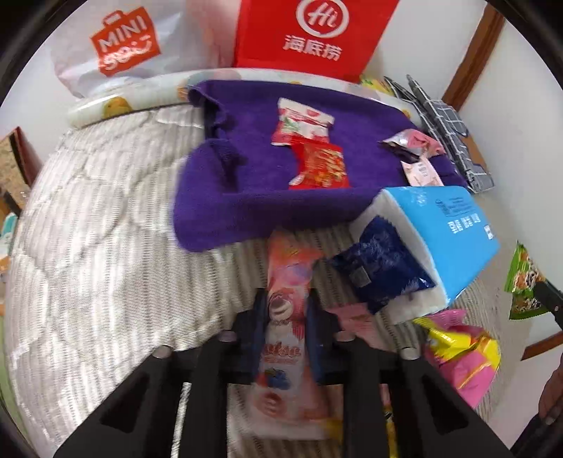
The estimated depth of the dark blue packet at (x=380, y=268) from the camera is 12.4 centimetres.
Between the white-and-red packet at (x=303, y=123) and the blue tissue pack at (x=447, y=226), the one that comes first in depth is the blue tissue pack.
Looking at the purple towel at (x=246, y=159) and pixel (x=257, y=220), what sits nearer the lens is pixel (x=257, y=220).
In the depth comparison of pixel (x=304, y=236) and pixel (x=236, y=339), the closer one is pixel (x=236, y=339).
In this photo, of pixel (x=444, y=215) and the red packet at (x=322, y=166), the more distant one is the red packet at (x=322, y=166).
